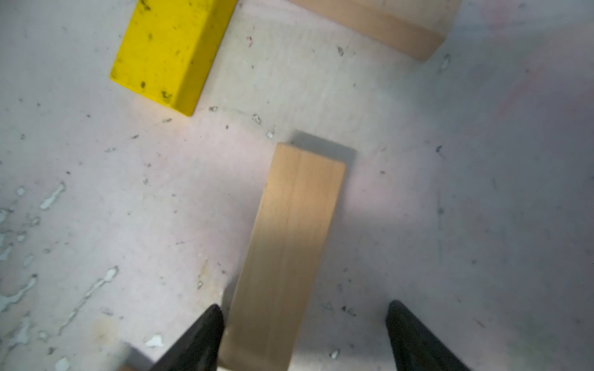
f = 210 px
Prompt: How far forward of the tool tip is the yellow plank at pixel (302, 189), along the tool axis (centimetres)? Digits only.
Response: 1.2

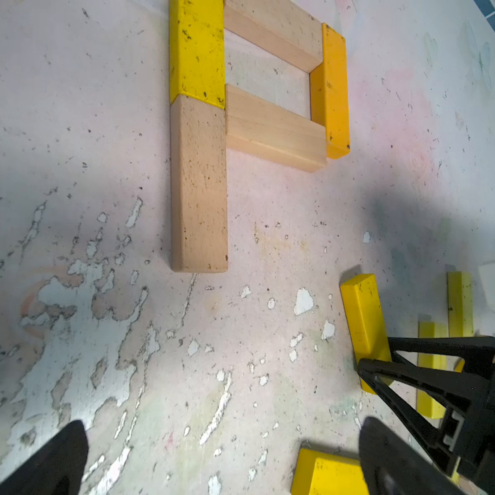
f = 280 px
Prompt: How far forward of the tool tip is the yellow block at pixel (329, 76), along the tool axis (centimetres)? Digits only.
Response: 19.1

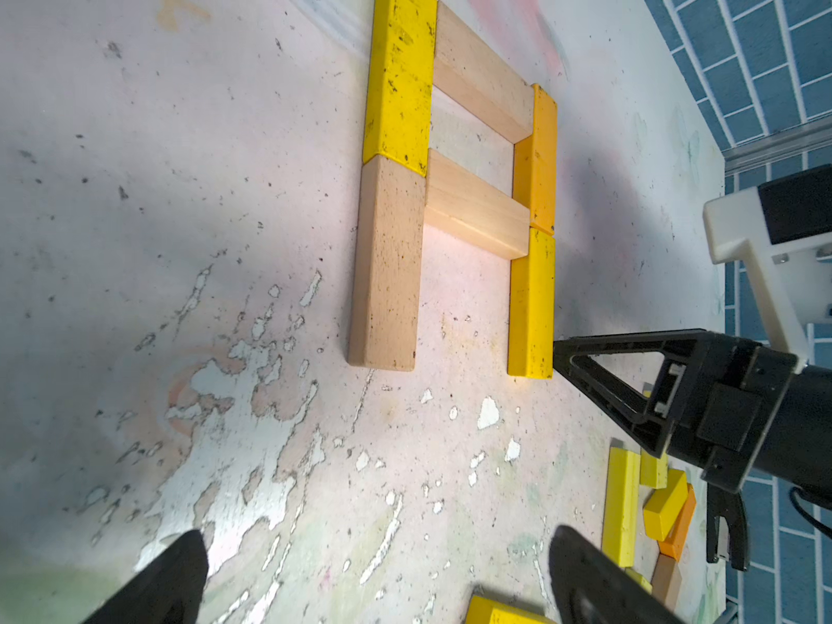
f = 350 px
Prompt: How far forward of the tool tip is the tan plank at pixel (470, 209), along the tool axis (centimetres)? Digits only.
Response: 13.5

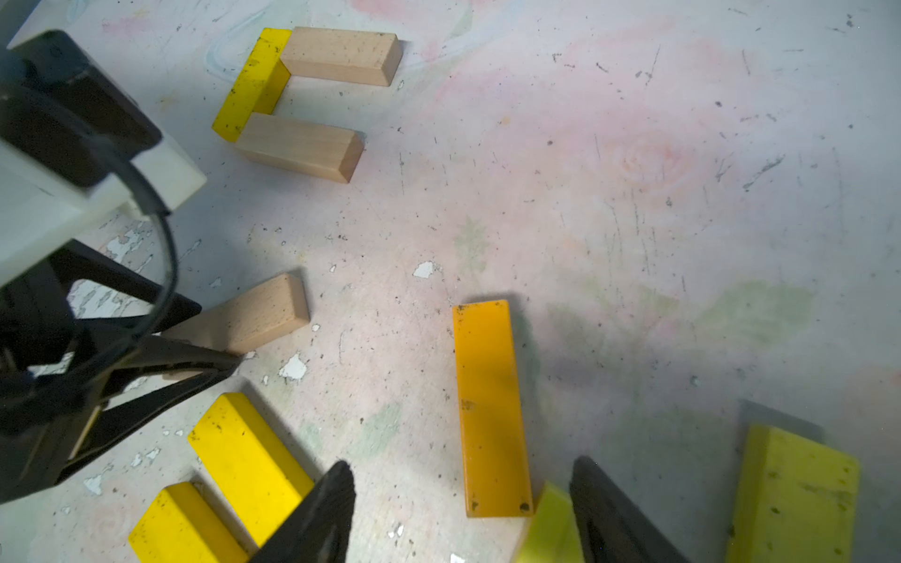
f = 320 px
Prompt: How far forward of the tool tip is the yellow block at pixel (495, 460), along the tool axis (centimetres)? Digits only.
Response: 3.3

